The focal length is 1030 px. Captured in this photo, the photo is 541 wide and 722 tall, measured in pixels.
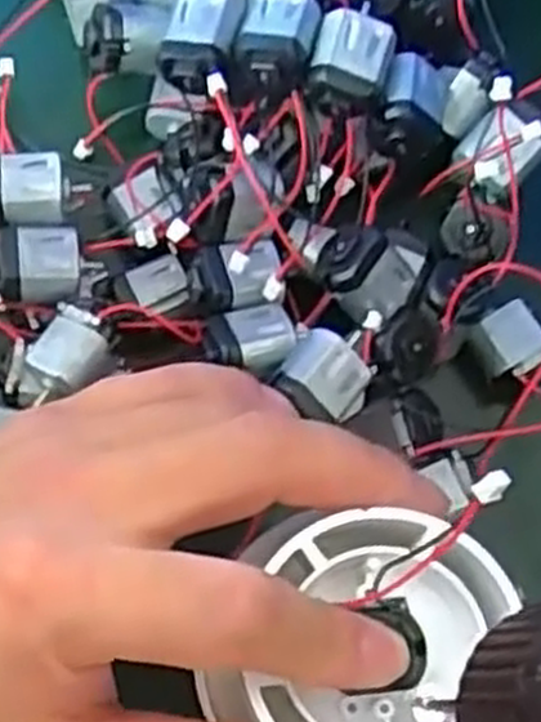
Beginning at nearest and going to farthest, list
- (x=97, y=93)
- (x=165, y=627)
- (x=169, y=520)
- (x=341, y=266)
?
(x=165, y=627), (x=169, y=520), (x=341, y=266), (x=97, y=93)

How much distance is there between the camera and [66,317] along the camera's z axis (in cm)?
26.2

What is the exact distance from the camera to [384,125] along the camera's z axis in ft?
0.922

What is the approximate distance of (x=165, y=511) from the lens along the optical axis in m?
0.190

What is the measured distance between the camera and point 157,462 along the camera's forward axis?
7.68 inches

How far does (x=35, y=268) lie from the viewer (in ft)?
0.873

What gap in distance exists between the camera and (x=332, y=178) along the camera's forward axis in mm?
284

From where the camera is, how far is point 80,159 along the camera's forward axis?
12.13 inches

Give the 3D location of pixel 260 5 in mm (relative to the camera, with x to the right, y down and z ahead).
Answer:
(-3, -90, 278)

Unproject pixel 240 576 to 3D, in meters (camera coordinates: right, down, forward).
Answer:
(-0.005, 0.037, 0.173)

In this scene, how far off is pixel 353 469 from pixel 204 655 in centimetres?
4.7

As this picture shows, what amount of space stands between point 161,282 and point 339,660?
0.433ft

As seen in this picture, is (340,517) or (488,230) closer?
(340,517)

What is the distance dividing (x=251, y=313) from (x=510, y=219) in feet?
0.237

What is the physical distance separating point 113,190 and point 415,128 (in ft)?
0.267

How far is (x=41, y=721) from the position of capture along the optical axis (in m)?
0.186

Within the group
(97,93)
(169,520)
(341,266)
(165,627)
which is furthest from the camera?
(97,93)

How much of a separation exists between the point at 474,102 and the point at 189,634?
0.184 m

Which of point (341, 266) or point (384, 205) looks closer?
point (341, 266)

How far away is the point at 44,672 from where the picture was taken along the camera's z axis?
0.177 metres

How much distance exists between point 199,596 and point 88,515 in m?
0.030

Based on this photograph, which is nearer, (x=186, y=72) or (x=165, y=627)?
(x=165, y=627)

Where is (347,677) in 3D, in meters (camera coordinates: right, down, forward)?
(0.014, 0.058, 0.185)
